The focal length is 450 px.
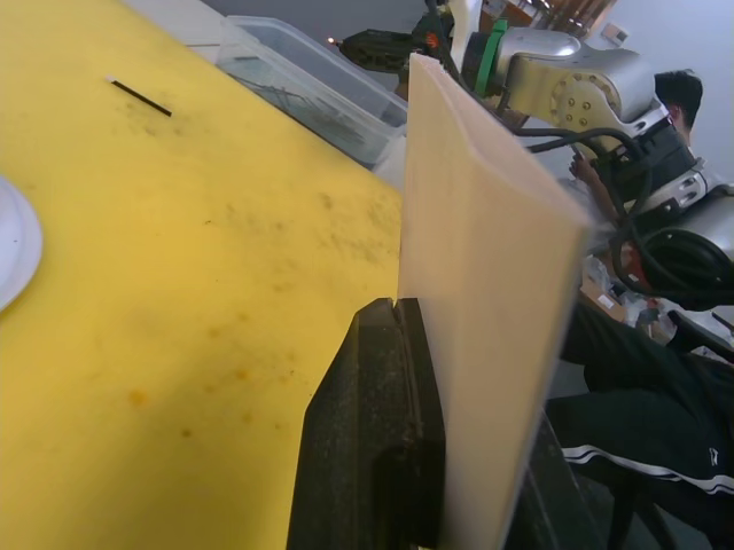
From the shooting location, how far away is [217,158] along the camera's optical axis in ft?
1.018

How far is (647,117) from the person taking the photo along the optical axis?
1.069 feet

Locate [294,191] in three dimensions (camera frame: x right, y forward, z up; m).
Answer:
(-0.055, 0.330, 0.062)

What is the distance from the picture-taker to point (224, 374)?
19.0 cm

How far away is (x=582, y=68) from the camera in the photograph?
0.324 metres

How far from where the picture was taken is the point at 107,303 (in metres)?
0.186

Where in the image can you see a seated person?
(679, 96)

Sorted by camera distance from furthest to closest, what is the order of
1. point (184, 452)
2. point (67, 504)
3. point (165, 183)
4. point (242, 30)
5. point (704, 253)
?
point (242, 30), point (704, 253), point (165, 183), point (184, 452), point (67, 504)

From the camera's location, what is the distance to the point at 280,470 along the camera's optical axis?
0.172 m

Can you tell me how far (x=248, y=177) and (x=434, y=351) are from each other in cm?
27.8

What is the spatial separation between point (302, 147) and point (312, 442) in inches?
14.33

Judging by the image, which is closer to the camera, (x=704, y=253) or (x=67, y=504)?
(x=67, y=504)

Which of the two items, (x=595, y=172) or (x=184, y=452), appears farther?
(x=595, y=172)

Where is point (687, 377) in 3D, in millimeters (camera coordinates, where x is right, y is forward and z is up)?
(757, 1072, -238)

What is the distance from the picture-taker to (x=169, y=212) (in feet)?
0.807

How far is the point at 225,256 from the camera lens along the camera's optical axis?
0.244 m

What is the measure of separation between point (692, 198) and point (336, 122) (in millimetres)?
299

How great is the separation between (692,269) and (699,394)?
0.922 m
